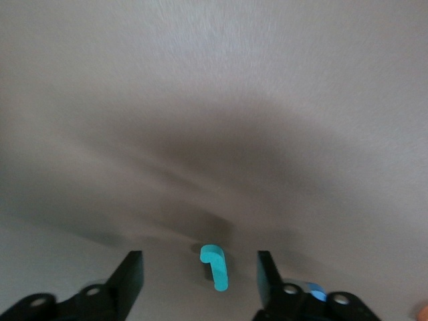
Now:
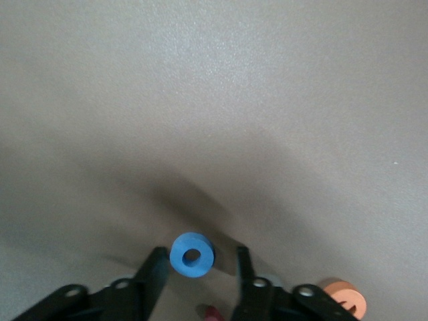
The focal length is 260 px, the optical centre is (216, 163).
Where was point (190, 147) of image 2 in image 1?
[300, 222]
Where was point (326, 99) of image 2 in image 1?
[414, 165]
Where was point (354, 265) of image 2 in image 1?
out of view
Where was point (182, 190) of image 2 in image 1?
[295, 254]
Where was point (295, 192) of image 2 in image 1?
[391, 241]
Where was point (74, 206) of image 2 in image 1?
[210, 279]
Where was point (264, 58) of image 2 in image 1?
[357, 143]
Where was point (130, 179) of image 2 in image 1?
[253, 253]
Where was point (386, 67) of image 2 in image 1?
out of view
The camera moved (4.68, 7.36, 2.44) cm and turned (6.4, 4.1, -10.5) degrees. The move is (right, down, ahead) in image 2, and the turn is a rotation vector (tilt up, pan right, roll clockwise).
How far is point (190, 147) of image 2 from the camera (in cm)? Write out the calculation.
In image 1: (300, 222)
Lens distortion: small
Corrected for the turn = (300, 222) rotated by (-6.4, -4.1, 10.5) degrees = (268, 265)
Parallax in y = 265 - 147 = 118 px
Pixels from centre = 265 - 163 = 102 px
Depth = (focal length * move down - pixels from centre * move ahead) / parallax = (260 * 7.36 - 102 * 2.44) / 118 = (1913.6 - 248.88) / 118 = 1664.72 / 118 = 14.1 cm
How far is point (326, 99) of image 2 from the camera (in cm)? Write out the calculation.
In image 1: (414, 165)
Lens distortion: small
Corrected for the turn = (414, 165) rotated by (-6.4, -4.1, 10.5) degrees = (383, 226)
Parallax in y = 226 - 99 = 127 px
Pixels from centre = 226 - 163 = 63 px
Depth = (focal length * move down - pixels from centre * move ahead) / parallax = (260 * 7.36 - 63 * 2.44) / 127 = (1913.6 - 153.72) / 127 = 1759.88 / 127 = 13.9 cm
